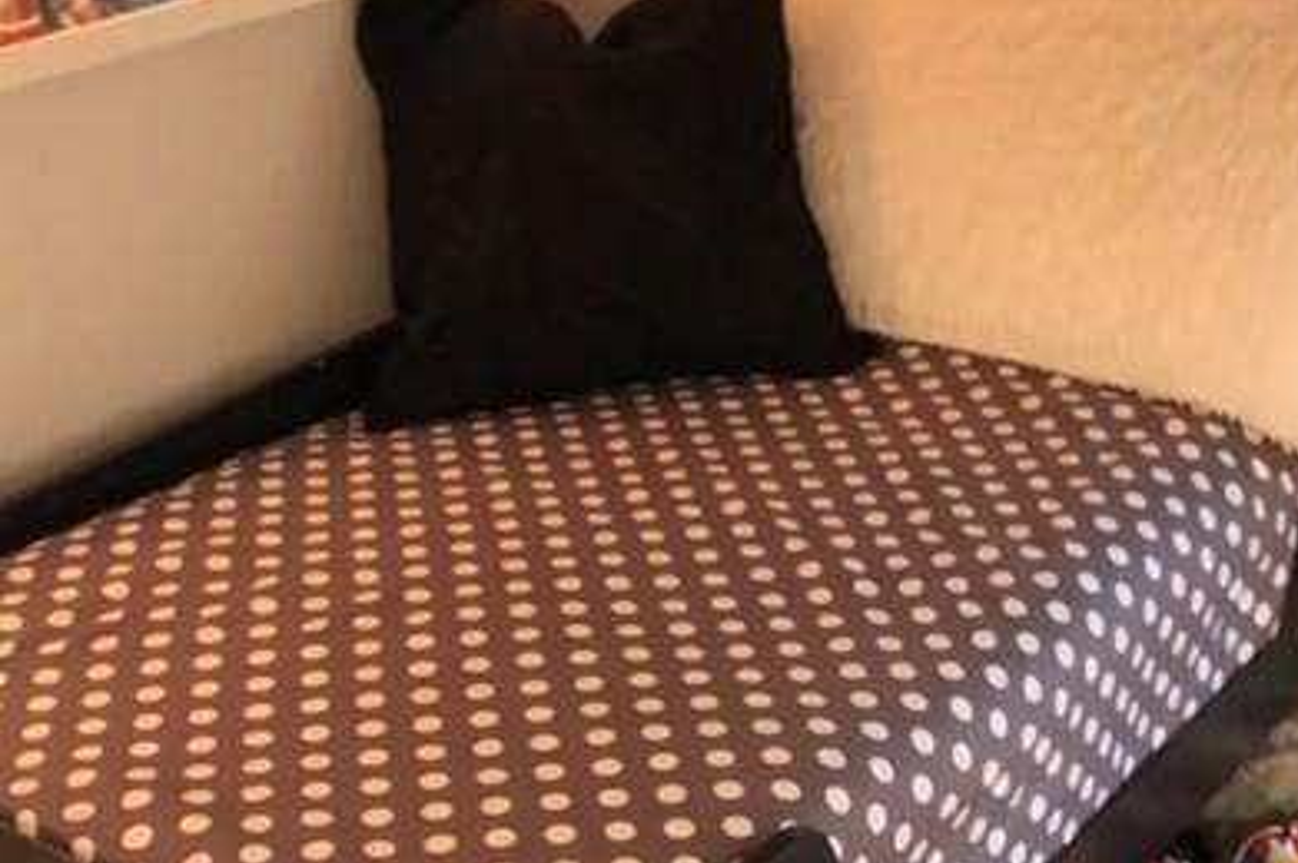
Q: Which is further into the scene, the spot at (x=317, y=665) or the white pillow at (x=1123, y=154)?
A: Out of the spot at (x=317, y=665) and the white pillow at (x=1123, y=154), the one further from the camera is the white pillow at (x=1123, y=154).
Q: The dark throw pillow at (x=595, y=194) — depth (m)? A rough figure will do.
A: The photo places the dark throw pillow at (x=595, y=194) at a depth of 2.9 m.
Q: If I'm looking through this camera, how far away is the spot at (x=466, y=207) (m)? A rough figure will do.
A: From where the picture was taken, the spot at (x=466, y=207) is about 2.9 m away.
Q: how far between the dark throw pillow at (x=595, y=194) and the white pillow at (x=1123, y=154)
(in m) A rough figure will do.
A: The 3D distance between the dark throw pillow at (x=595, y=194) and the white pillow at (x=1123, y=154) comes to 0.5 m.
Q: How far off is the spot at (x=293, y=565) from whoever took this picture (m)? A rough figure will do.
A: In camera coordinates, the spot at (x=293, y=565) has a depth of 2.7 m.
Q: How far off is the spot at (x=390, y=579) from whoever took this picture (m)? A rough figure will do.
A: The spot at (x=390, y=579) has a depth from the camera of 2.7 m.
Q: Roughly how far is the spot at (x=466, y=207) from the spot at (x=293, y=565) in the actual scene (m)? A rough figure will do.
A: The vector from the spot at (x=466, y=207) to the spot at (x=293, y=565) has a length of 0.4 m.
